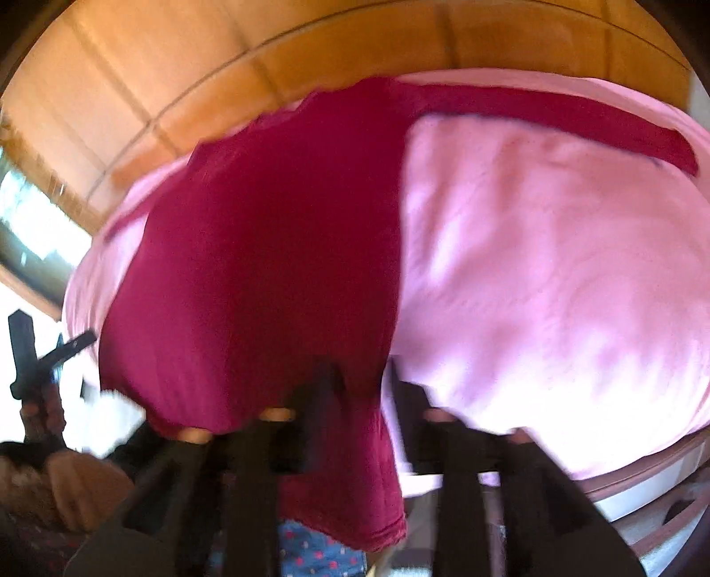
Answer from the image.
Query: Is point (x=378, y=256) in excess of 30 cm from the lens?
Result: no
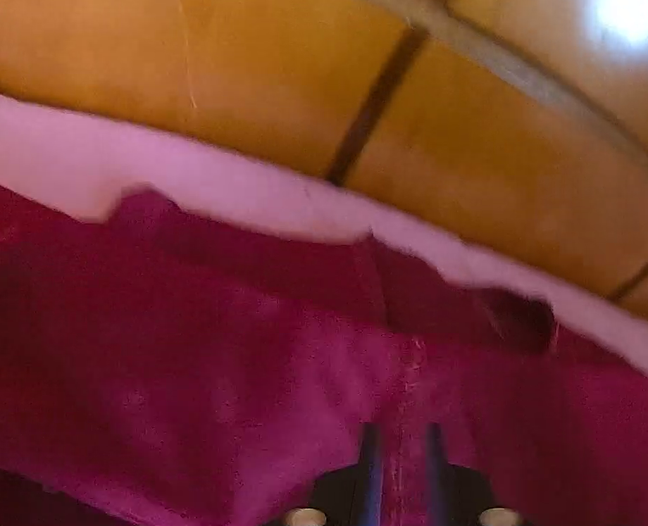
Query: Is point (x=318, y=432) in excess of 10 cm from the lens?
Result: yes
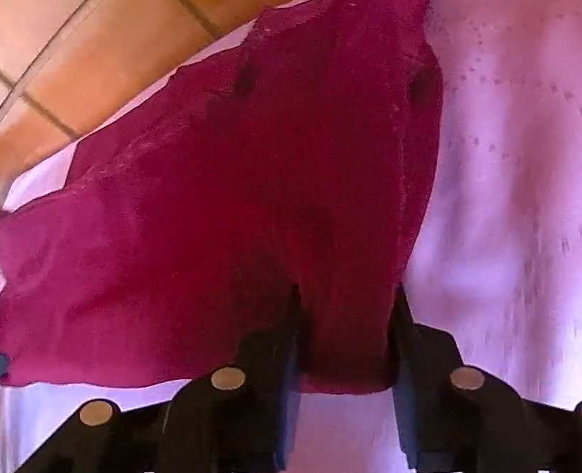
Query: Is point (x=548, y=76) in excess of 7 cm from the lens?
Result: yes
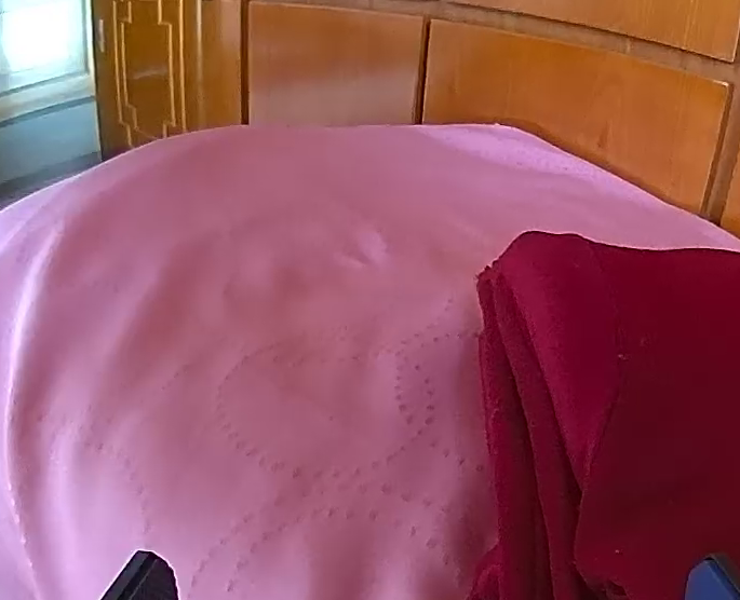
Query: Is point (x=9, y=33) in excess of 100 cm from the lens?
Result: yes
